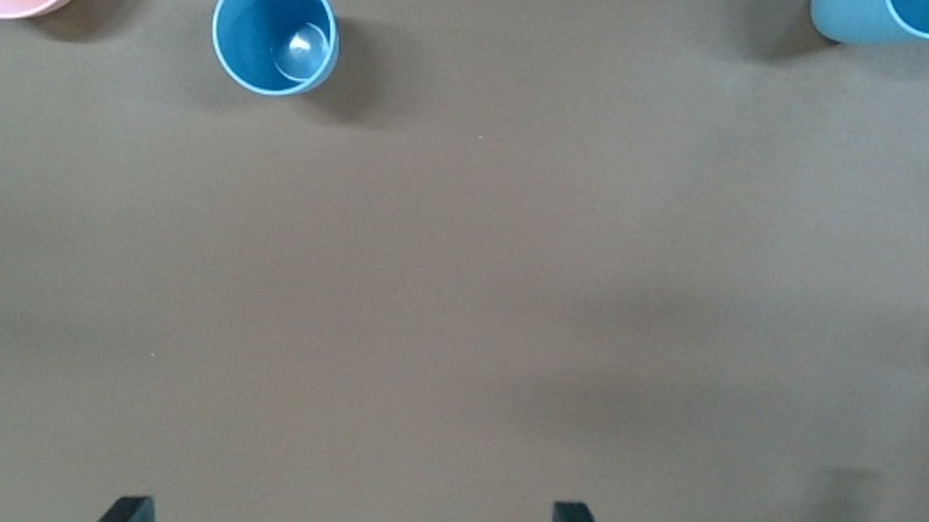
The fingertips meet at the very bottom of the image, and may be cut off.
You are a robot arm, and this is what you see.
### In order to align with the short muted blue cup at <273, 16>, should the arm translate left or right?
left

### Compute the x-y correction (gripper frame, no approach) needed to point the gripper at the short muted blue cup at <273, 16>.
left 8.4 cm, up 21.0 cm

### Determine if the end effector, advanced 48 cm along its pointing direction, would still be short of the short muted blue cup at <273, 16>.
no

